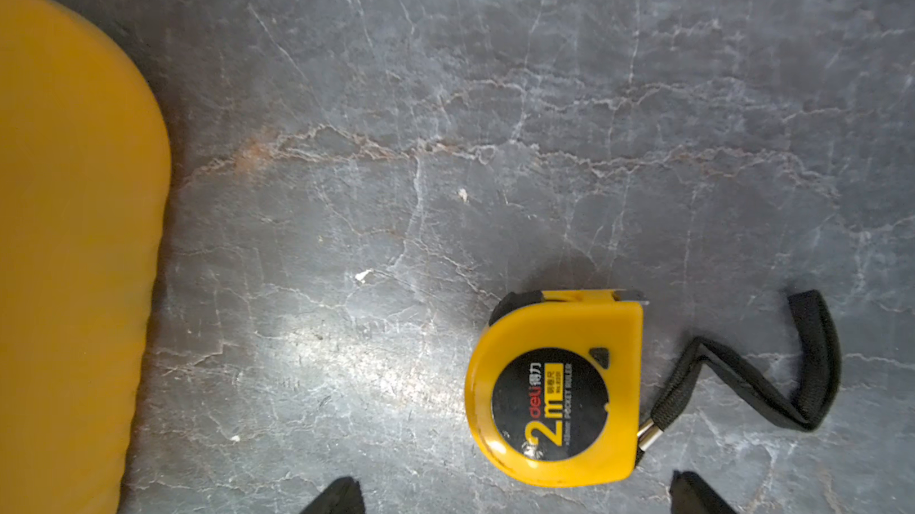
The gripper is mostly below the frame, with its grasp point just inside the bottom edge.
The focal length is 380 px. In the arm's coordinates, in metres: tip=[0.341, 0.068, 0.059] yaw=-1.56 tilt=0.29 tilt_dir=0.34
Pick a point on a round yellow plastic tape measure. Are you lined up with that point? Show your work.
Round yellow plastic tape measure: pixel (552, 385)
Going straight down, the gripper lands at: (523, 449)
Gap right in the picture: about 0.009 m
Gap up in the picture: about 0.021 m
Picture right, in the arm's axes = (cos(yaw), sin(yaw)) = (cos(-1.56), sin(-1.56)) = (0.011, -1.000)
Picture up, in the arm's axes = (-sin(yaw), cos(yaw)) = (1.000, 0.011)
Move = gap right * picture right + gap up * picture up = 0.009 * (0.011, -1.000) + 0.021 * (1.000, 0.011) = (0.021, -0.009) m
New position = tip + move = (0.341, 0.068) + (0.021, -0.009) = (0.362, 0.059) m
Length of the move = sqrt(0.021^2 + (-0.009)^2) = 0.023 m
Lined up (within 0.02 m)? 0.023 >= 0.02, so no
